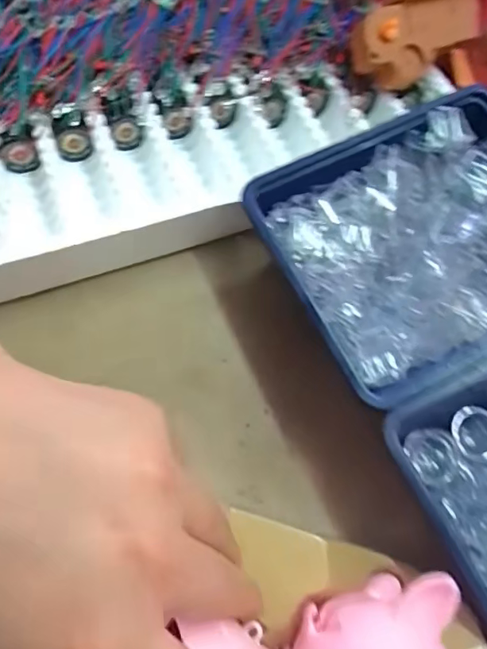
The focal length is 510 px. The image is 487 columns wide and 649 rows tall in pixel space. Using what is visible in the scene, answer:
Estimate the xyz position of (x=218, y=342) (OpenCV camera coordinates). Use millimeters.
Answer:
(-15, 10, 293)

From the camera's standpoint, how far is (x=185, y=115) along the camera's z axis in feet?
1.095

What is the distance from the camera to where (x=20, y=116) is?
0.307m

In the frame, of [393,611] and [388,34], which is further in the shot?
[388,34]

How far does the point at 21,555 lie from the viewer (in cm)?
11.8

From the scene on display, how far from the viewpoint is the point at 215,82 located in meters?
0.329

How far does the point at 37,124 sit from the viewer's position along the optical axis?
30.9 cm

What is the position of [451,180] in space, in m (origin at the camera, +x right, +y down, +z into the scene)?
(0.122, -0.084, 0.292)

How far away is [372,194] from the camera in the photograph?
0.277 meters

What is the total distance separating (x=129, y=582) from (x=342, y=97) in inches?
12.93

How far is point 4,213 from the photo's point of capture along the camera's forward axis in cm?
28.5

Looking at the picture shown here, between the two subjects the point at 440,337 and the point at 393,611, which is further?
the point at 440,337

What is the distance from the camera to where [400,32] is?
324 millimetres

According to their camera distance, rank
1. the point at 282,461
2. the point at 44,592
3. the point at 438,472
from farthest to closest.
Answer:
1. the point at 282,461
2. the point at 438,472
3. the point at 44,592

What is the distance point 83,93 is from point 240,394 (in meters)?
0.212

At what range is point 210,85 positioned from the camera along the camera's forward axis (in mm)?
325

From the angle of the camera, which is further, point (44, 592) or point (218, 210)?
point (218, 210)

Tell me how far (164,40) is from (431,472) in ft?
1.015

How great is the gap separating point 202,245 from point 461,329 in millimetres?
160

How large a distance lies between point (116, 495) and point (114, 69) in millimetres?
289

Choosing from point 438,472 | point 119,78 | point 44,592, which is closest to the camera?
point 44,592

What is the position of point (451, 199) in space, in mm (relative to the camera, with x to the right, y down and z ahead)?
(120, -72, 287)

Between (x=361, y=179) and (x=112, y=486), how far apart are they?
0.219 metres
